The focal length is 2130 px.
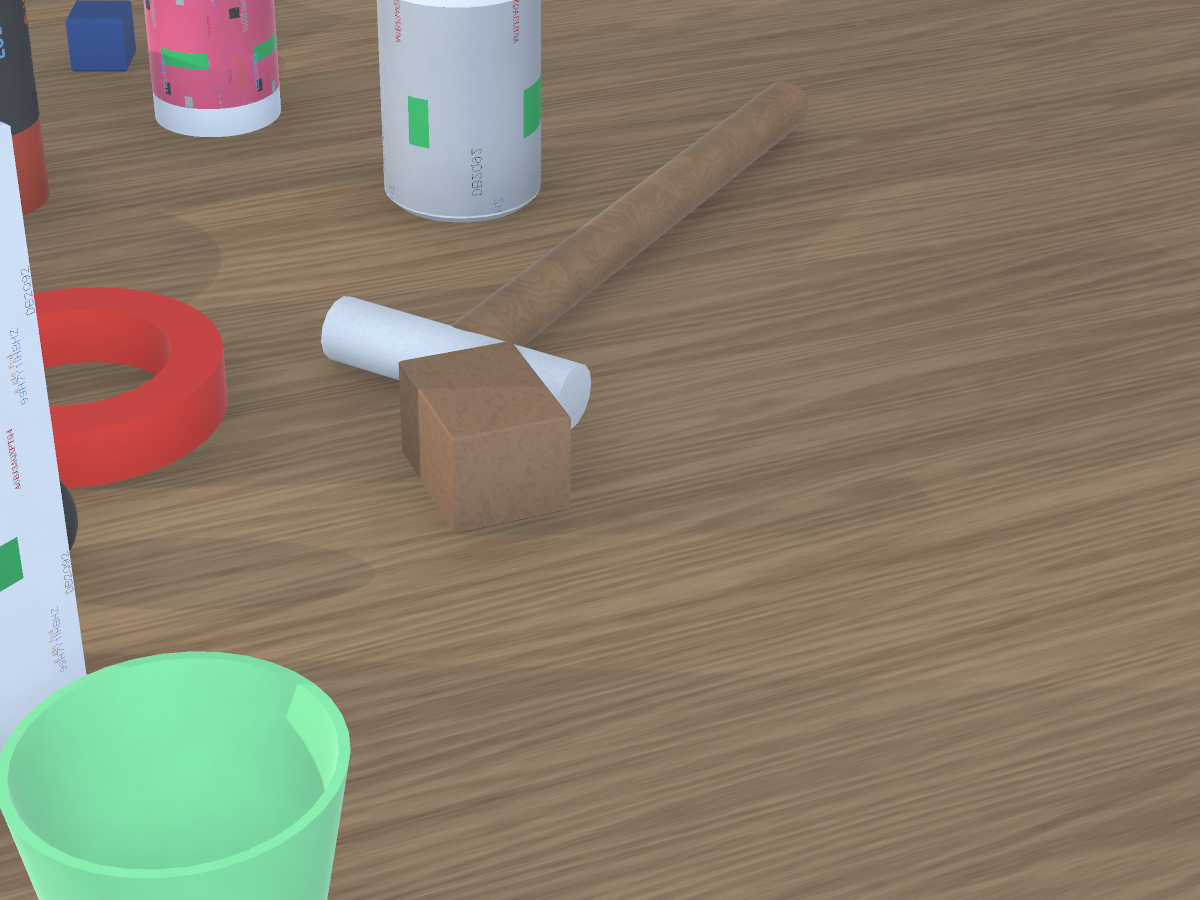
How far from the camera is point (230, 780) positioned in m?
0.587

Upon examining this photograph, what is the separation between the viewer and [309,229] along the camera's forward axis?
3.210 feet

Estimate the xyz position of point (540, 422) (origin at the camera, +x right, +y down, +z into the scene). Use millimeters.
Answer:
(-21, -10, 758)

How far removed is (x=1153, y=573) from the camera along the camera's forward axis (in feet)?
2.472

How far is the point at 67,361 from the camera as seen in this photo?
0.868 meters

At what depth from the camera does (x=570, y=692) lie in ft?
2.267

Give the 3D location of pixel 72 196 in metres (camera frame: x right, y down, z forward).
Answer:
(-0.248, -0.119, 1.005)

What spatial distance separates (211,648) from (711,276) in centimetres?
32.9

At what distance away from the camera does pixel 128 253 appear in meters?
0.955

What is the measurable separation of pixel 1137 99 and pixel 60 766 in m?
0.757

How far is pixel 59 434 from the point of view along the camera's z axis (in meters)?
0.777

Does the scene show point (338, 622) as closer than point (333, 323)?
Yes

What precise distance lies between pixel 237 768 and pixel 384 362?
29.1cm

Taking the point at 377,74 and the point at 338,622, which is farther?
the point at 377,74

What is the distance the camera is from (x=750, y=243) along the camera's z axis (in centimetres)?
97.3

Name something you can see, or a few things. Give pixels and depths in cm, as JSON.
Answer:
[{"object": "box", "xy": [485, 436], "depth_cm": 75.1}, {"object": "cube", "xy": [101, 35], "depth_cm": 112.6}]

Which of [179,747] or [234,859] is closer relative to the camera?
[234,859]

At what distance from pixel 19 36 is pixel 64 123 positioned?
12.8 centimetres
